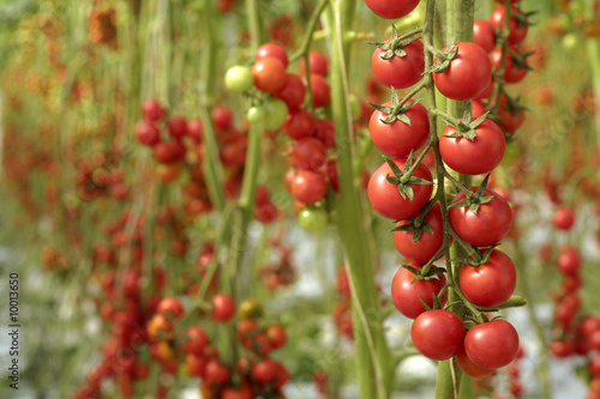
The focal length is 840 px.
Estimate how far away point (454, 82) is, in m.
0.402
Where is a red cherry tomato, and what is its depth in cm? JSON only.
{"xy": [391, 193], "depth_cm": 41.1}
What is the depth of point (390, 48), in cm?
42.1
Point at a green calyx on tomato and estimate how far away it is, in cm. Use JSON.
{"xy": [396, 108], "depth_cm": 40.9}
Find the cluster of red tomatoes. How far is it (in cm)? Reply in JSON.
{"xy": [295, 122], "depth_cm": 58.8}
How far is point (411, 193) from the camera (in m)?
0.400
